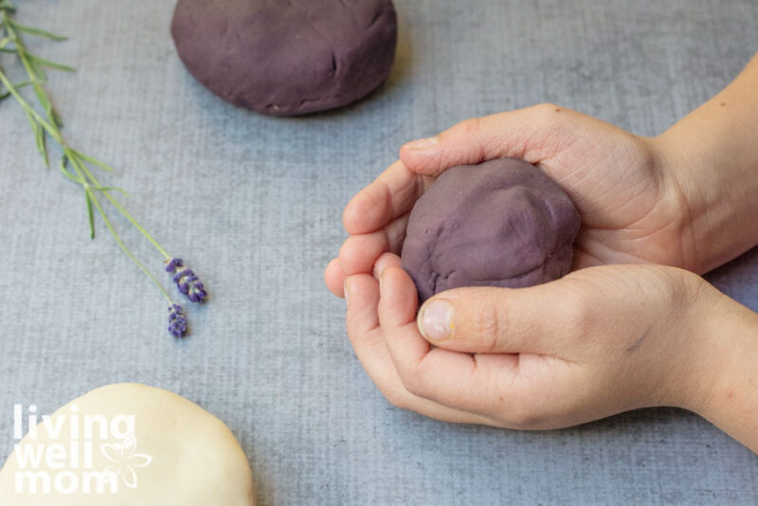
Question: How far away from the viewer does the purple play dough ball located at x=489, y=228 sit?
A) 41.9 cm
B) 21.1 cm
Answer: A) 41.9 cm

Question: How much greater is the camera distance to the spot at x=184, y=128 than to the spot at x=496, y=135?
A) 5.2 cm
B) 8.1 cm
Answer: B) 8.1 cm

Question: How far are the purple play dough ball located at x=489, y=228 and the spot at x=628, y=206 from each other?
A) 7.2 cm
B) 15.1 cm
C) 21.9 cm
D) 10.5 cm
Answer: A) 7.2 cm

Question: Distance of the spot at x=628, y=206 from the lens?
A) 21.3 cm
B) 46.2 cm
Answer: B) 46.2 cm

Question: Taking depth into account, what's the distance between the spot at x=184, y=128 and the spot at x=85, y=265?
A) 4.1 cm
B) 7.9 cm
Answer: B) 7.9 cm

Question: Depth to the spot at x=85, y=265, please.
A) 49.6 cm
B) 24.2 cm
C) 207.9 cm
D) 101.5 cm
Answer: A) 49.6 cm

